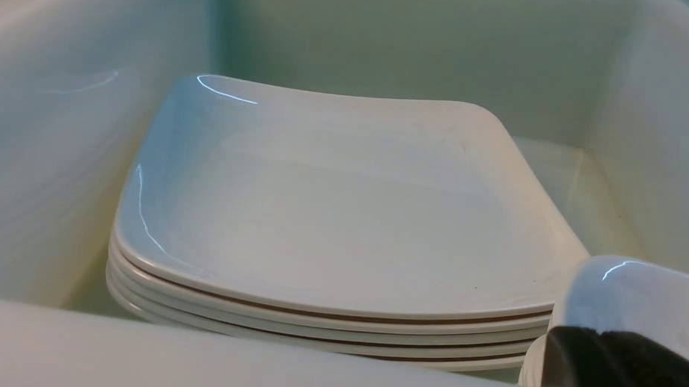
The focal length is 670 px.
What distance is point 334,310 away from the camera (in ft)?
0.963

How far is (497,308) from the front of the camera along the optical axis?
1.003 ft

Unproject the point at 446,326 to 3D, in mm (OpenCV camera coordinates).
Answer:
(45, 59, 297)

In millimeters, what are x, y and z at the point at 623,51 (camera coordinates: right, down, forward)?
(222, -113, 539)

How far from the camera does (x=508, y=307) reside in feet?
1.011

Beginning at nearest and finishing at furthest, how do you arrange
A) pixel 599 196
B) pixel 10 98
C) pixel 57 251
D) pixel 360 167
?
pixel 10 98, pixel 57 251, pixel 360 167, pixel 599 196

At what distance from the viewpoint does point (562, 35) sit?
0.541 m

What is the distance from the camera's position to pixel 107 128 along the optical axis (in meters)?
0.372

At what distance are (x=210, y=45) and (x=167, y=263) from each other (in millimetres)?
279

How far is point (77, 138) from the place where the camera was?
340mm

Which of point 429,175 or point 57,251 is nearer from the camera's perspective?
point 57,251

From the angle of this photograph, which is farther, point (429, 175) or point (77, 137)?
point (429, 175)

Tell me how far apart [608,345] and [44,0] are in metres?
0.284

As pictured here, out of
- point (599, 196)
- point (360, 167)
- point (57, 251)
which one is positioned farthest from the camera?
point (599, 196)

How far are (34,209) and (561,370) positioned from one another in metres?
0.271

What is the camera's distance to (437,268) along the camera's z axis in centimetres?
34.8

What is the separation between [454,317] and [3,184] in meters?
0.200

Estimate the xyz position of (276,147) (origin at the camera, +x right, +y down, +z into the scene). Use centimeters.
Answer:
(-4.4, -3.0, 44.0)

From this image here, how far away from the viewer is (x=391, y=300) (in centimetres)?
31.4

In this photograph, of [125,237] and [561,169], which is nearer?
[125,237]

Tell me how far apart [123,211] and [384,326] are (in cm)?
13.9

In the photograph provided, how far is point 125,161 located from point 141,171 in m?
0.038

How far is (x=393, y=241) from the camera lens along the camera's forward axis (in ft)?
1.202
